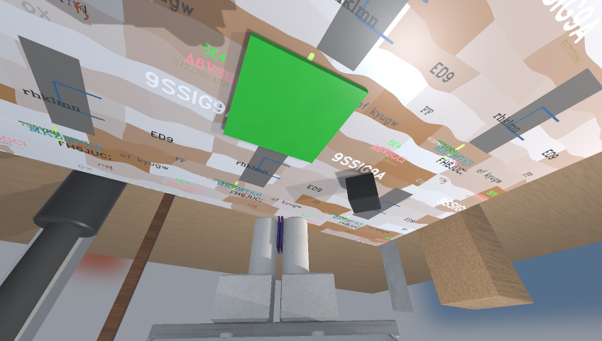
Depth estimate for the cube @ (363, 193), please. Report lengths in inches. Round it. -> 11
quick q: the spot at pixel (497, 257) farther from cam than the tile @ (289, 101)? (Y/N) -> Y
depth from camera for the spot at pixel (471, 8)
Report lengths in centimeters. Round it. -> 15
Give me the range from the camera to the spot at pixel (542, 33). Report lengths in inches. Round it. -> 6
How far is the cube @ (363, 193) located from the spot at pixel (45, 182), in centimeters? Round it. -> 288
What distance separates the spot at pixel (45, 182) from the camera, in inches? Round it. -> 78
